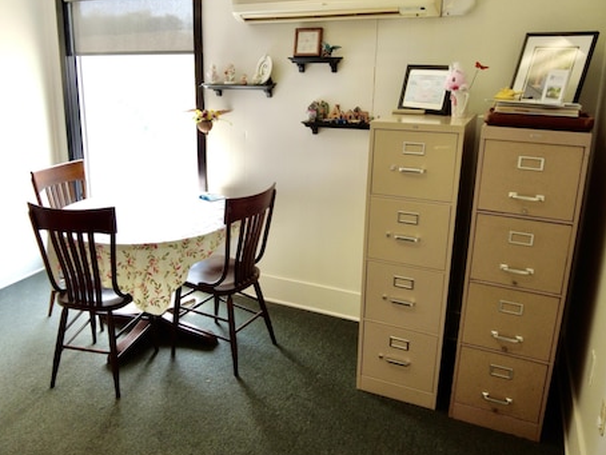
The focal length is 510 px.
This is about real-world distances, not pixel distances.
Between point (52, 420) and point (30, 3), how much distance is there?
2860mm

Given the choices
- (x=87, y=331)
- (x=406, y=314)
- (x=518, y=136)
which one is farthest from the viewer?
(x=87, y=331)

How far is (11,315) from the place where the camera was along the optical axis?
3.13 metres

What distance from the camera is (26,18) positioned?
3.39 m

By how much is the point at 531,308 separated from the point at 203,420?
4.83ft

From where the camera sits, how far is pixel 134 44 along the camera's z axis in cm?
333

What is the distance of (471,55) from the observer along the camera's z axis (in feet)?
8.57

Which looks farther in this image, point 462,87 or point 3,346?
point 3,346

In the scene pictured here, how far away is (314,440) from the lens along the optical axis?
7.31 ft

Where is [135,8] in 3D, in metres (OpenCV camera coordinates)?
(-1.13, -1.48, 3.26)

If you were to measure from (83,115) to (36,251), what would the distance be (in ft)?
3.66

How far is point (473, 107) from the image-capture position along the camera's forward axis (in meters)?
2.67

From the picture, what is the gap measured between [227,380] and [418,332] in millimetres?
966

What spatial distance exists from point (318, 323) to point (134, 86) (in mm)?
2145

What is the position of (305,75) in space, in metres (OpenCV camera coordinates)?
(0.01, -0.90, 2.96)

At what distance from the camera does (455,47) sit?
2.63 metres

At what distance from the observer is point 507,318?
2.22 metres

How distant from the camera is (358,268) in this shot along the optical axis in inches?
125

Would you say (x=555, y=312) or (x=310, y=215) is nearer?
(x=555, y=312)

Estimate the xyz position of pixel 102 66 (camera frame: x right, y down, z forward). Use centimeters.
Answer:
(-151, -121, 363)

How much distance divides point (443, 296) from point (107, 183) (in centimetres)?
278

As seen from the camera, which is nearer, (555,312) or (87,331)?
(555,312)

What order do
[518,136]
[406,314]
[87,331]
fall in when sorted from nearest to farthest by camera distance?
[518,136]
[406,314]
[87,331]
